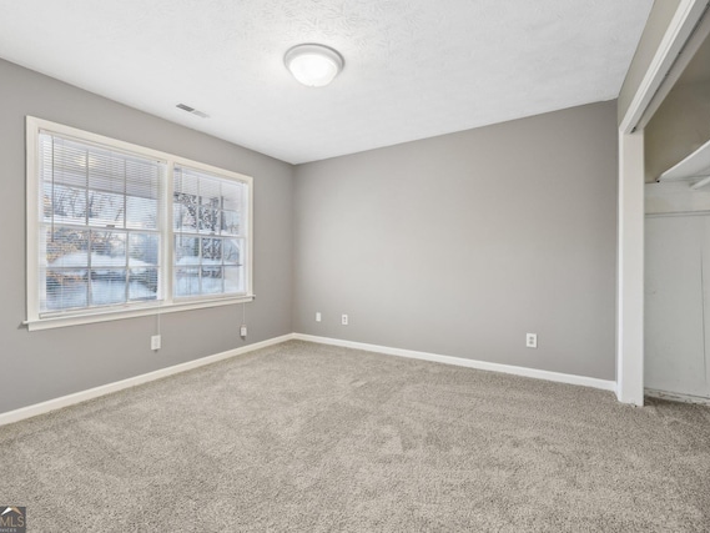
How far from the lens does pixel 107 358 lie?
9.60 ft

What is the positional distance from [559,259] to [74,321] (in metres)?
4.27

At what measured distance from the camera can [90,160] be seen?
283cm

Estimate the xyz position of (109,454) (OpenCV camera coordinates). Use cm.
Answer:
(-146, 112, 200)

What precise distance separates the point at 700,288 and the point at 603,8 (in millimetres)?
2311

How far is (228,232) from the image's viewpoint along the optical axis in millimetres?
4106

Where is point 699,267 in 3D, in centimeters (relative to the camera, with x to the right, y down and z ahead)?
(277, 1, 286)

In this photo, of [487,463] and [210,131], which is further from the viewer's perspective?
[210,131]

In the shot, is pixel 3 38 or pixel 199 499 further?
pixel 3 38

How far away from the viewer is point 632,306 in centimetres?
277

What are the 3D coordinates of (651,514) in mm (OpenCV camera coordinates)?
(1345, 1128, 1605)

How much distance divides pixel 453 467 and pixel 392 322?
236cm

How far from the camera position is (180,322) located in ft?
11.5

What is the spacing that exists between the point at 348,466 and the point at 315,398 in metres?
1.00

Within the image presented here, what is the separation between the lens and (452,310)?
386 centimetres

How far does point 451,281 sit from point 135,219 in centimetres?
325

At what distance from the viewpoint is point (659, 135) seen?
3.03 meters

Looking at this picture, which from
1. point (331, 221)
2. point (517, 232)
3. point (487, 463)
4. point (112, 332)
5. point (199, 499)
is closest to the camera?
point (199, 499)

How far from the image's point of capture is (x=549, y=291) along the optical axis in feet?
11.1

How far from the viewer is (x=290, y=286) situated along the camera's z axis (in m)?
4.99

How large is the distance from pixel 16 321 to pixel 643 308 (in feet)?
15.5

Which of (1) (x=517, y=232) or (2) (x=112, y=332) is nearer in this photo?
(2) (x=112, y=332)

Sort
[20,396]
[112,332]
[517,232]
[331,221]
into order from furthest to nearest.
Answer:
[331,221]
[517,232]
[112,332]
[20,396]
